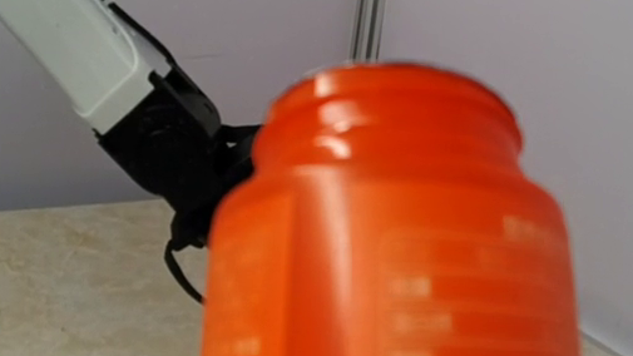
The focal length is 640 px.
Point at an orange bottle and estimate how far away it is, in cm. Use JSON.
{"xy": [391, 267], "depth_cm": 6.5}
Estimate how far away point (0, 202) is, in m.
0.728
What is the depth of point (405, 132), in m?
0.078
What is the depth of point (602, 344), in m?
0.620
